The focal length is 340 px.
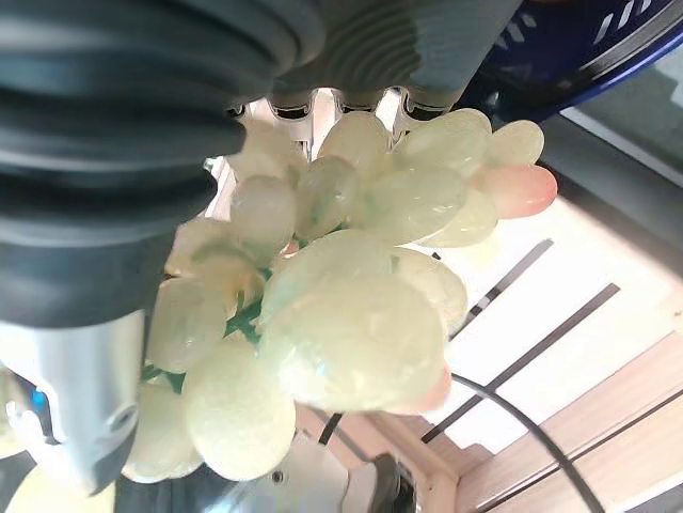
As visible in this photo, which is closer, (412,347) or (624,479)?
(412,347)

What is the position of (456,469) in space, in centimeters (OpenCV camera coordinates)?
(18.3, 27.7, 47.8)

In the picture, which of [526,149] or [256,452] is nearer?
[256,452]

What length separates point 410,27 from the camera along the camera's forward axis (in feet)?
0.207

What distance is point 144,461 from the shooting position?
0.094 meters

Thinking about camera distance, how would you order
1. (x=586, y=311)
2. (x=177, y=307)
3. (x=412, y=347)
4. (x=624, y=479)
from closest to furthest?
(x=412, y=347) < (x=177, y=307) < (x=624, y=479) < (x=586, y=311)

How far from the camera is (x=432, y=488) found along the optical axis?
444mm

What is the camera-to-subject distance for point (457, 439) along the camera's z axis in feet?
1.566

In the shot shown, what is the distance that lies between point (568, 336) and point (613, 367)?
0.167 ft

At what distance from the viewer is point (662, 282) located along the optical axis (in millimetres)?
244

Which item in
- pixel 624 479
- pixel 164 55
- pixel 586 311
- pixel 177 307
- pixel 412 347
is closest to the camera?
pixel 164 55

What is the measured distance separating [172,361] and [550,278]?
39.4 centimetres

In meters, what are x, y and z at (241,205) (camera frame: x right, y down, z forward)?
(-0.025, -0.020, 0.102)

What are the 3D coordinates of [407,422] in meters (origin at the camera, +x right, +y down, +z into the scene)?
(0.119, 0.221, 0.498)

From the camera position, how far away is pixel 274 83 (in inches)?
2.95

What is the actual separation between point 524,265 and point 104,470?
40.1cm

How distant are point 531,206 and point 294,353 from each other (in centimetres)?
10.3

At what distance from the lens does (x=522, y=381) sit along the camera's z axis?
410 millimetres

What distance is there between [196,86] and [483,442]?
21.21 inches

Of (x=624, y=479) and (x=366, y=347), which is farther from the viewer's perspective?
(x=624, y=479)

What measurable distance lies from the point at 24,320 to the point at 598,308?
0.447 m

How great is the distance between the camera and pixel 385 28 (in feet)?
0.203

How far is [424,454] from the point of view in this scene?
1.586 feet
